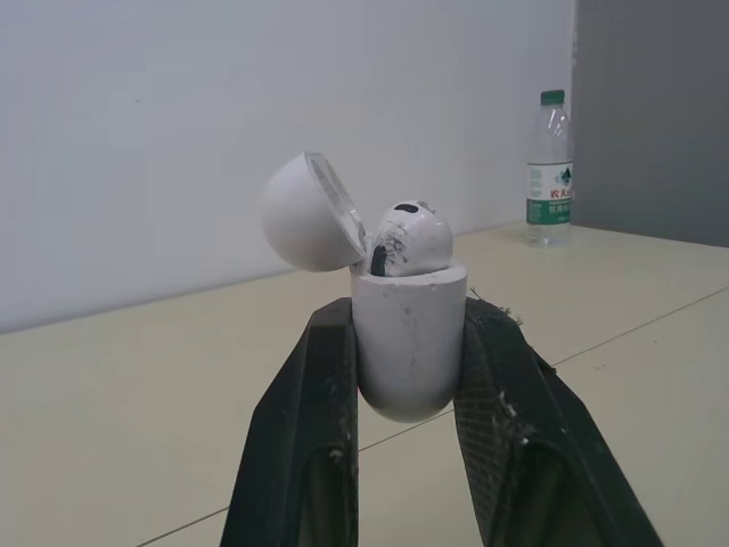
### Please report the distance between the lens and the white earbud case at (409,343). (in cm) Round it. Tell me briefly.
Close to 7 cm.

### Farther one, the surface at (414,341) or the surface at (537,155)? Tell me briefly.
the surface at (537,155)

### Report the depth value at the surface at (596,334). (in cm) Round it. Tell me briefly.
Around 42 cm.

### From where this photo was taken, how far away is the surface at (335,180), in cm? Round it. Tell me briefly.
About 8 cm.

